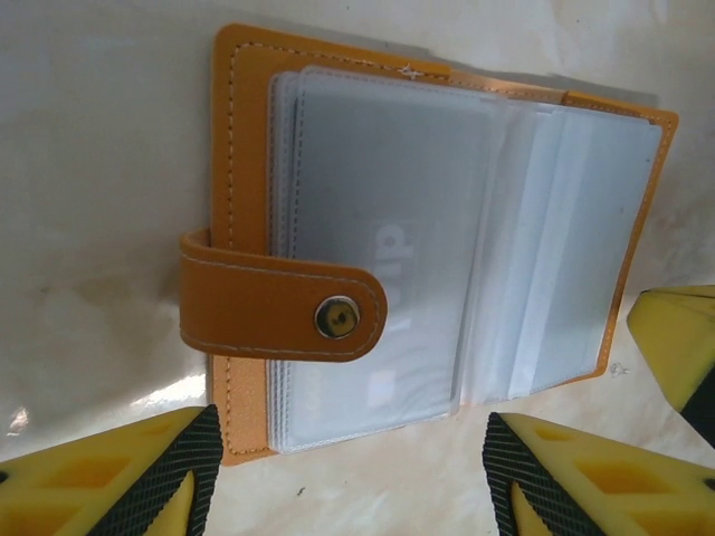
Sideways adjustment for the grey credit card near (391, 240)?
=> Right 0.4 inches.
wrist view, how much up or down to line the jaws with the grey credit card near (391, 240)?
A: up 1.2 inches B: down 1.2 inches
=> A
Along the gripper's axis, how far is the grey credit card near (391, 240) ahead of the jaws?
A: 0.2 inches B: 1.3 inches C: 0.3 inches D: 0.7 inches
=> B
